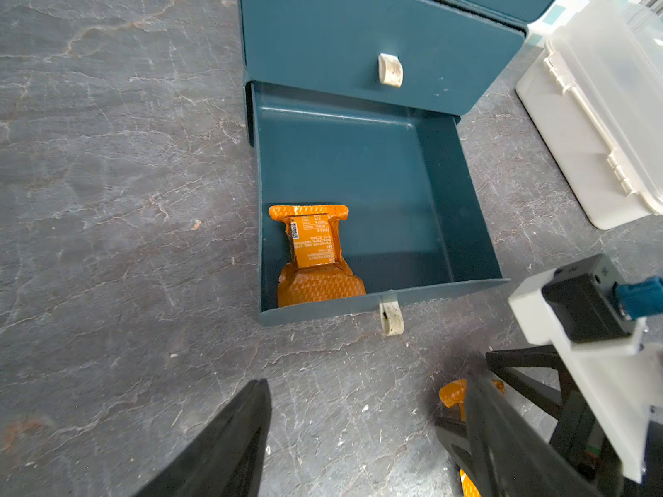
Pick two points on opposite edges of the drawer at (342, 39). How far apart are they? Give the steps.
Real size ≈ 18.1 cm
Opposite edges: (242, 23), (503, 67)
Apparent size = sqrt((503 - 242)^2 + (67 - 23)^2) = 265 px
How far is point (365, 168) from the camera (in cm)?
29.0
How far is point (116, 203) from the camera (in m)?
0.207
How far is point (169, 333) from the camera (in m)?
0.189
